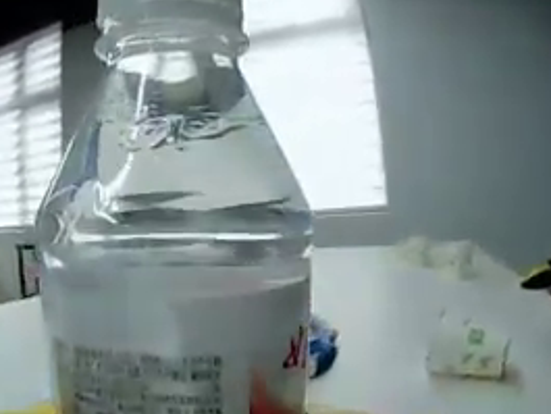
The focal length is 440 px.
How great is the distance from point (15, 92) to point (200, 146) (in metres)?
4.12

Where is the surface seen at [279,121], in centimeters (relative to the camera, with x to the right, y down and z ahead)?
(3.2, -51.8, 266.4)

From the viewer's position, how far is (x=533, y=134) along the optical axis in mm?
2199

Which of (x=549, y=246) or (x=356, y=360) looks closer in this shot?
(x=356, y=360)

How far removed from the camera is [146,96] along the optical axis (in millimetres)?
79

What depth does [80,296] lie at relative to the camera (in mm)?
69

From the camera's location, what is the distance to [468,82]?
2313mm

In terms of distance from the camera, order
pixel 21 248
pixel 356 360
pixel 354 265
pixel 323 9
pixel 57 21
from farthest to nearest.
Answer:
pixel 57 21, pixel 21 248, pixel 323 9, pixel 354 265, pixel 356 360

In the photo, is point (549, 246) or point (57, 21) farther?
point (57, 21)

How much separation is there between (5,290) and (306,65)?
279.5cm

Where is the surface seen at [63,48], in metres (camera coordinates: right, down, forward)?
(-1.686, -1.310, 3.125)

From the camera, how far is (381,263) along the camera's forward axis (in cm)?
133.7

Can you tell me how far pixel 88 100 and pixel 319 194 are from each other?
1861mm

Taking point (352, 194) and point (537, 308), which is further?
point (352, 194)

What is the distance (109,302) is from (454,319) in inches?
16.88

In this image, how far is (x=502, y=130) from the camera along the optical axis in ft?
7.42

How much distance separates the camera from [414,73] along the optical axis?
241.3cm

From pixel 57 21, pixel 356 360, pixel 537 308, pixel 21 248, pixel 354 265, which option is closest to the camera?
pixel 356 360

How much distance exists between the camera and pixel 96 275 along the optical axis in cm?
6.8

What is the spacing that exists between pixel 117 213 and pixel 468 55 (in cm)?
267.9

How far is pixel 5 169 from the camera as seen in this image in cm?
337.9

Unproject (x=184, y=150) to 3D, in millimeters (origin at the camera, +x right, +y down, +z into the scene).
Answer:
(-16, -10, 76)

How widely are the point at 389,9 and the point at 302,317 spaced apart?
2.75 metres
